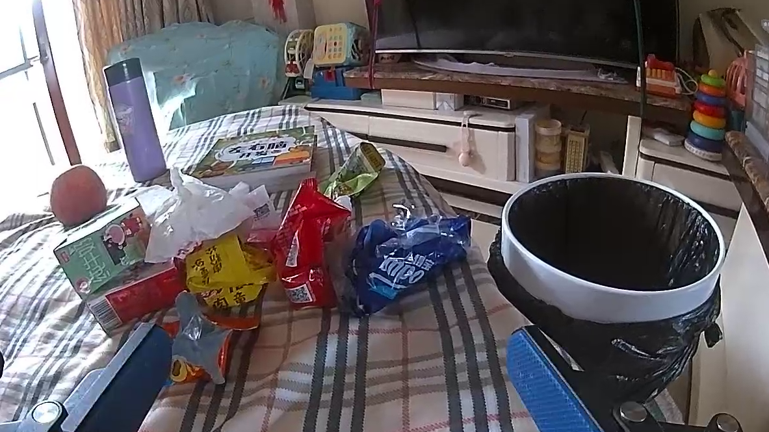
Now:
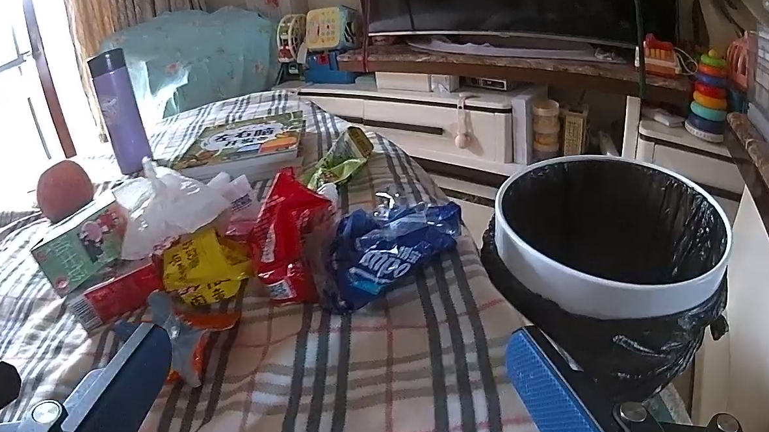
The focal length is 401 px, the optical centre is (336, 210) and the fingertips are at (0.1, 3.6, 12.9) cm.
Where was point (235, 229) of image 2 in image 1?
[256, 237]
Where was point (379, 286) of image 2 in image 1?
[395, 291]
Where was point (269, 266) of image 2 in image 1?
[292, 270]
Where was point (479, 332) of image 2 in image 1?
[488, 334]
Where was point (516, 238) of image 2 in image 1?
[522, 248]
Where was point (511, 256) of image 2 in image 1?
[517, 265]
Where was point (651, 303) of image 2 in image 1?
[647, 308]
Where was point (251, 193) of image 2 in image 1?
[270, 204]
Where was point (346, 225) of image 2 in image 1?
[367, 234]
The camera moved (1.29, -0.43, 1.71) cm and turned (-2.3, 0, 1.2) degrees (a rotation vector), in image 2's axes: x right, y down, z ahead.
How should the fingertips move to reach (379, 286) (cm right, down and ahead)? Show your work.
Match in image 1: (395, 291)
Lens distortion: small
Corrected for the turn = (395, 291) rotated by (2.3, 0, -1.2) degrees = (396, 273)
Shift in x = 396 - 379 = 17 px
Pixels from centre = 396 - 336 = 60 px
Depth = (focal length · move right - pixels from centre · move ahead) / shift = (401 · 1.29 - 60 · 1.71) / 17 = (517.29 - 102.6) / 17 = 414.69 / 17 = 24.4 cm
Right of the camera = (x - centre x) · depth / focal length = (379 - 336) · 24.4 / 401 = 2.6 cm
Down from the camera = (y - centre y) · depth / focal length = (286 - 210) · 24.4 / 401 = 4.6 cm
From the fingertips = (right, down, depth) - fingertips = (2.6, 4.6, 24.4) - (0.1, 3.6, 12.9) = (2.5, 1.0, 11.5) cm
Between the fingers? no
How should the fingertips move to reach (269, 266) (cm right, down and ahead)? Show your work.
Match in image 1: (292, 270)
Lens distortion: small
Corrected for the turn = (292, 270) rotated by (2.3, 0, -1.2) degrees = (293, 255)
Shift in x = 293 - 269 = 24 px
Pixels from centre = 293 - 336 = -43 px
Depth = (focal length · move right - pixels from centre · move ahead) / shift = (401 · 1.29 - (-43) · 1.71) / 24 = (517.29 - (-73.53)) / 24 = 590.82 / 24 = 24.6 cm
Right of the camera = (x - centre x) · depth / focal length = (269 - 336) · 24.6 / 401 = -4.1 cm
Down from the camera = (y - centre y) · depth / focal length = (266 - 210) · 24.6 / 401 = 3.4 cm
From the fingertips = (right, down, depth) - fingertips = (-4.1, 3.4, 24.6) - (0.1, 3.6, 12.9) = (-4.2, -0.2, 11.7) cm
Between the fingers? no
